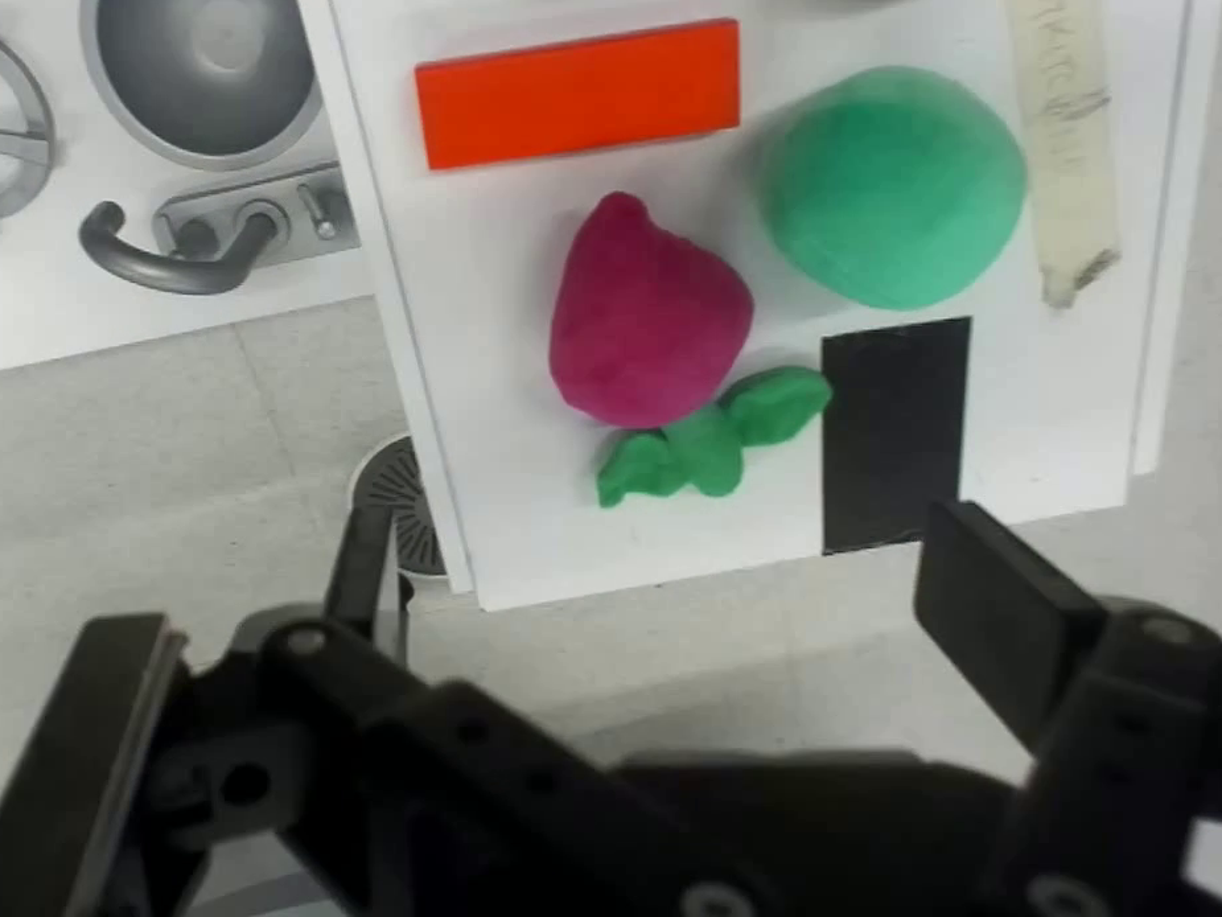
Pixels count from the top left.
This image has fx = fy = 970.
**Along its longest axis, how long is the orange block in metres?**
0.091

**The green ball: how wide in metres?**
0.065

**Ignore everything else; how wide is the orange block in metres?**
0.029

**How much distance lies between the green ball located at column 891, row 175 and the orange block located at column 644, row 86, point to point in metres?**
0.073

